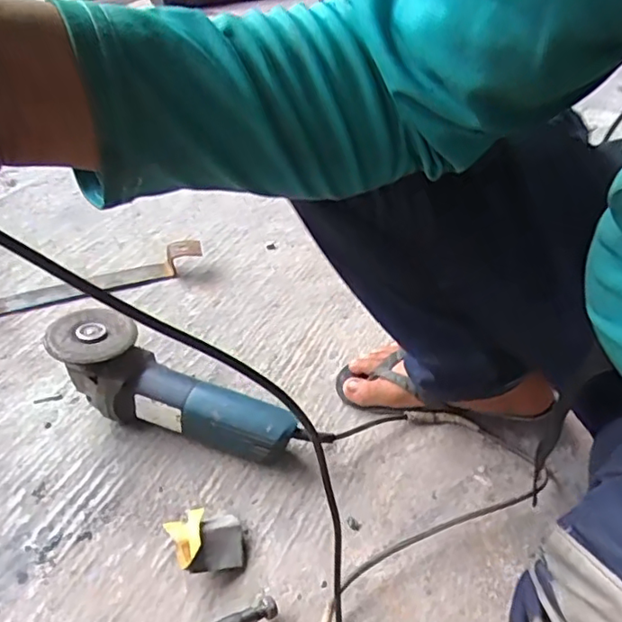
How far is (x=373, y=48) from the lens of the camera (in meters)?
0.29

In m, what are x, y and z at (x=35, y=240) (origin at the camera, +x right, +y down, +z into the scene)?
(-0.426, -0.109, 0.907)

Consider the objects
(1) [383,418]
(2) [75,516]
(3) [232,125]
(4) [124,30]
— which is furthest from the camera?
(1) [383,418]

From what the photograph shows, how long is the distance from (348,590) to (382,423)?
190mm

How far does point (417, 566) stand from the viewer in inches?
21.14

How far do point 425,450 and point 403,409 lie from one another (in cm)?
5.3

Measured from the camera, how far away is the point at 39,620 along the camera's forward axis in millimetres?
489

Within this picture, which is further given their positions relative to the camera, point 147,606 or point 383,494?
point 383,494

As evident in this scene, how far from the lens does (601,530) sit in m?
0.20

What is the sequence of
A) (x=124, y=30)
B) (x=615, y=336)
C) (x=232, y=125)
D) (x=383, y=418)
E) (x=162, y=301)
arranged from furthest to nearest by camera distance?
(x=162, y=301)
(x=383, y=418)
(x=615, y=336)
(x=232, y=125)
(x=124, y=30)

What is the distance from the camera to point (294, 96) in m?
0.28

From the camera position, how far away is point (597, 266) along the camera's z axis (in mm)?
359

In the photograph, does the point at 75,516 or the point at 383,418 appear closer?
the point at 75,516

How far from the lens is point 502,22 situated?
236 mm

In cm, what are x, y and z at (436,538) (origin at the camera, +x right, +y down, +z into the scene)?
(11.9, 21.7, 55.2)

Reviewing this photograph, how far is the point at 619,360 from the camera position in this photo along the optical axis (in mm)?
358

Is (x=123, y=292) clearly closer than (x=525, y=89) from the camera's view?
No

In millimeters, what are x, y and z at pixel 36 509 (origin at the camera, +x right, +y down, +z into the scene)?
(-268, 194, 568)

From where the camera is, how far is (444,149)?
31.7 centimetres

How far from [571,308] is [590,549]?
315 millimetres

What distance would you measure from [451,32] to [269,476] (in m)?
0.46

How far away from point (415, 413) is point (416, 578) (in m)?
0.18
